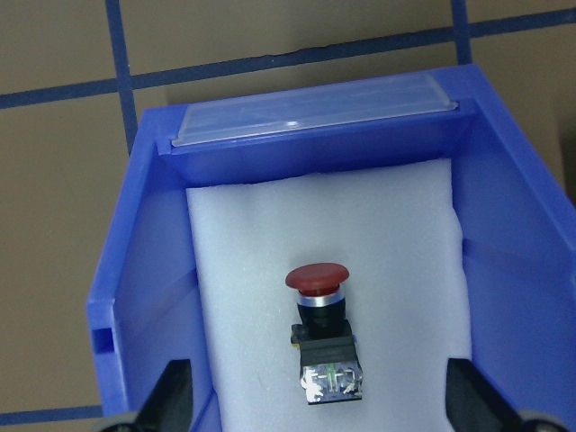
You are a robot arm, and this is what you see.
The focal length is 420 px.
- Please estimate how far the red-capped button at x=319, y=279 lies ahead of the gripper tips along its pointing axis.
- roughly 0.079 m
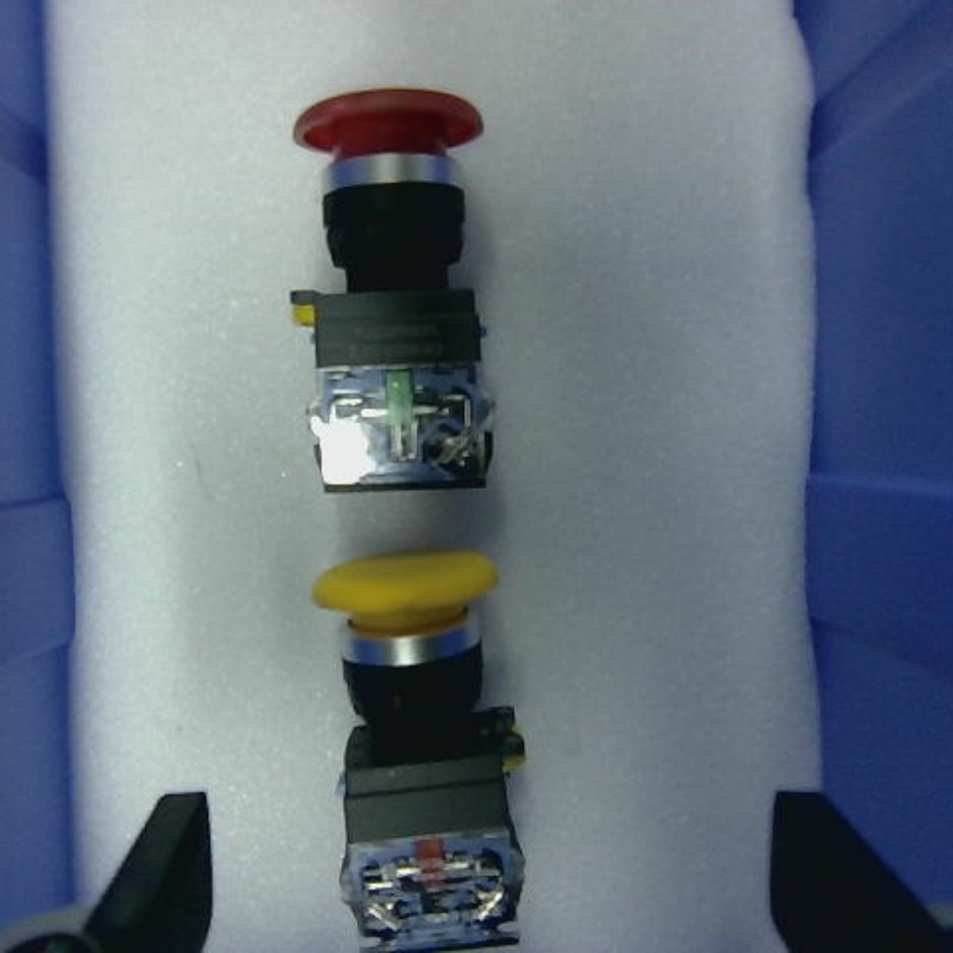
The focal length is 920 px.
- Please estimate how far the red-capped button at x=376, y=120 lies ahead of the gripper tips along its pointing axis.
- roughly 0.028 m
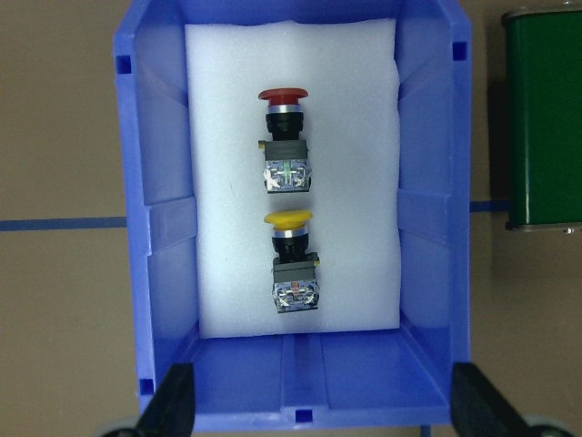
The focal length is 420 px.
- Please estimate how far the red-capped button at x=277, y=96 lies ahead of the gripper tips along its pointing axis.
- roughly 0.166 m
